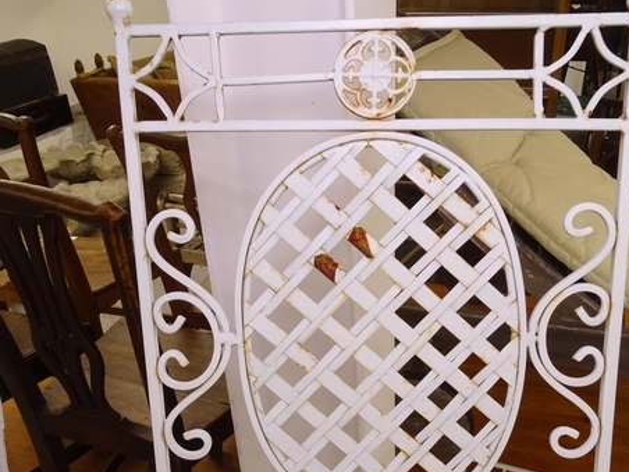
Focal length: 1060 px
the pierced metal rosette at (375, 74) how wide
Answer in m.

Around 0.065 meters across.

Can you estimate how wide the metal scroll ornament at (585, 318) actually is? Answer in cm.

About 6.0 centimeters, judging by the image.

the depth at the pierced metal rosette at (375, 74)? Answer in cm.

82.5 centimeters.

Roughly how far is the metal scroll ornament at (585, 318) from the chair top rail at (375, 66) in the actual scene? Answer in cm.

Roughly 25.9 centimeters in a straight line.

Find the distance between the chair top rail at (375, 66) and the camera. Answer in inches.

Roughly 32.5 inches.

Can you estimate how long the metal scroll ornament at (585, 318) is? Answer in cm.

20.8 centimeters, roughly.

